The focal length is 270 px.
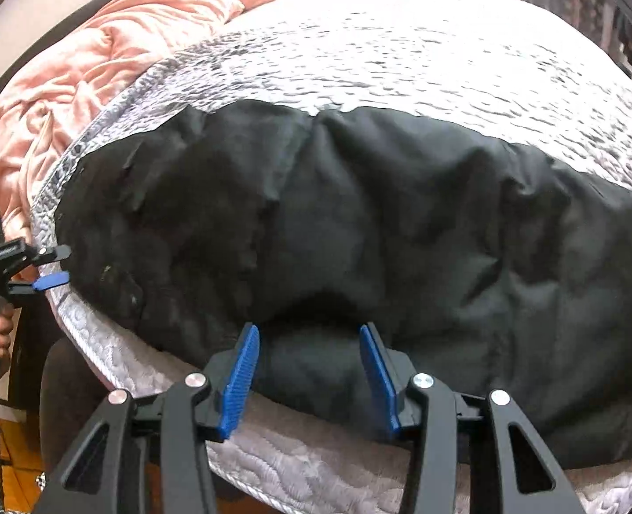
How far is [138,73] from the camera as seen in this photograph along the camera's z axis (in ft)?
1.458

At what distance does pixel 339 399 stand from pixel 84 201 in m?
0.379

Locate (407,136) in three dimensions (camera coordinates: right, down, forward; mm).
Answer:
(61, -80, 159)

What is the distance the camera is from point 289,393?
0.469 ft

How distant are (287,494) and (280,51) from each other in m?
0.559

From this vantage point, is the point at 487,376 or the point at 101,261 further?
the point at 101,261

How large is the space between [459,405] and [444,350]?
7.2 centimetres

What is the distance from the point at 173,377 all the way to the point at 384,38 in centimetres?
49.9

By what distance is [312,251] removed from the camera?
15.8 cm

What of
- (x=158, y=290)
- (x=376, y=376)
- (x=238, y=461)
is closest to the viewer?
(x=376, y=376)

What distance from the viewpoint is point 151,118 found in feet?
1.248

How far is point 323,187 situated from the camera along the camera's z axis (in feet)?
0.549

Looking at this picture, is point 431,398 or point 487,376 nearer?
point 431,398

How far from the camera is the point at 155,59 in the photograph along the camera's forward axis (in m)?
0.463

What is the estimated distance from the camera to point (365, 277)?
154 millimetres

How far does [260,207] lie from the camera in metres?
0.172

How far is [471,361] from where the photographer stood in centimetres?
12.5

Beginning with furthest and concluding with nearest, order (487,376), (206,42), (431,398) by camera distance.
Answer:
(206,42)
(487,376)
(431,398)

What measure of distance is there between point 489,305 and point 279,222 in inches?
5.46

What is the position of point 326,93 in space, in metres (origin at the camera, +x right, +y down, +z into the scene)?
(0.012, -0.179, 0.258)

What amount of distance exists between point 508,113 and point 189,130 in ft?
1.055

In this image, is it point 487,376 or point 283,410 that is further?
point 283,410

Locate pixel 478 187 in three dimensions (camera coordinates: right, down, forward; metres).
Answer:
(0.104, -0.045, 0.147)
